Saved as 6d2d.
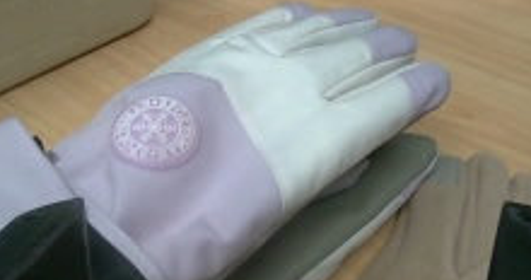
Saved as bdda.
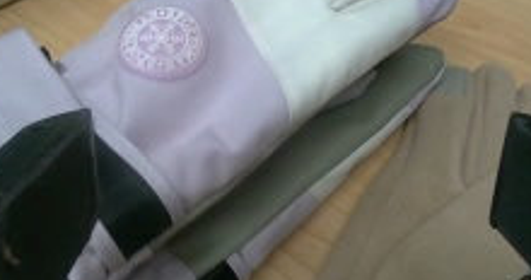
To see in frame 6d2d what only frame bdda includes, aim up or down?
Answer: down
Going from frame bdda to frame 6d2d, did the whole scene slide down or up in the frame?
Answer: down
